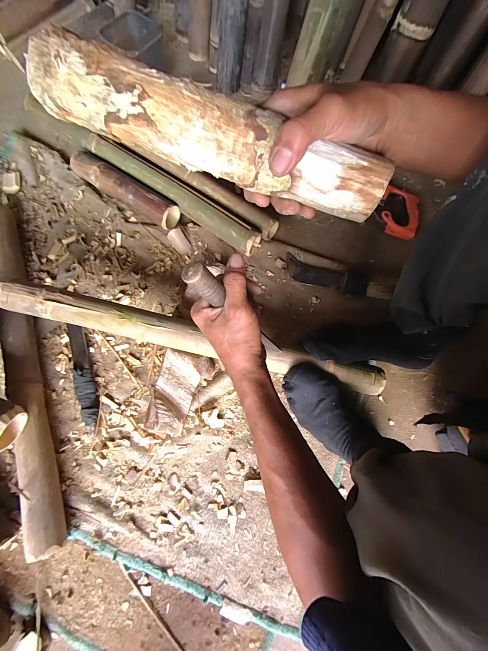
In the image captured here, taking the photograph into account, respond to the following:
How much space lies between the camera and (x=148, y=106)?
219mm

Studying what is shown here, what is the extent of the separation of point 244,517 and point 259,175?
1.660 ft

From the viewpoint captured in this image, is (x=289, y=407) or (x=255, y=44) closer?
(x=289, y=407)

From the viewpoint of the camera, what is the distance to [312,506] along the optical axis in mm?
238

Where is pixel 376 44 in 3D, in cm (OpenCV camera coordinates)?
(32.4, -69.0, 68.2)

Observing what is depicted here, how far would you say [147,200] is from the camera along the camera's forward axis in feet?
1.859

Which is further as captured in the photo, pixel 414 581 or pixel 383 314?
pixel 383 314

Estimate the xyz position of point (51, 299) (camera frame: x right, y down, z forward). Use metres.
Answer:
(-0.310, -0.042, 0.431)

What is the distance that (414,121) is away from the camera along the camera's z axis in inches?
9.80

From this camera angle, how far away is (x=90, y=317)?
0.440m

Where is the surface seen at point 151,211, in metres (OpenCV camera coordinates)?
(-0.195, -0.239, 0.568)

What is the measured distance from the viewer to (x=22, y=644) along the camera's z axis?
0.384 metres

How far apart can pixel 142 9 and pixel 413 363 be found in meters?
1.154

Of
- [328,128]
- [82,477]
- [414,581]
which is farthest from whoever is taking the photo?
[82,477]

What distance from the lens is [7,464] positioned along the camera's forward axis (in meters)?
0.462

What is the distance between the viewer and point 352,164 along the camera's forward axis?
0.775 feet

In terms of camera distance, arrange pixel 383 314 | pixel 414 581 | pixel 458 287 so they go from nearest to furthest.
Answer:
pixel 414 581
pixel 458 287
pixel 383 314

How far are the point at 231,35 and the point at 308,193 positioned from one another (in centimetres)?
64.4

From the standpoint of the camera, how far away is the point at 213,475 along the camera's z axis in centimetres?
47.4

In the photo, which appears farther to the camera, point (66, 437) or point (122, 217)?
point (122, 217)

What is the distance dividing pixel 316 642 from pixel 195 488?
1.146 feet

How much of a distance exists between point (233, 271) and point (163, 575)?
49.2 cm

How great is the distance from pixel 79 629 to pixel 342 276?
75.4 cm
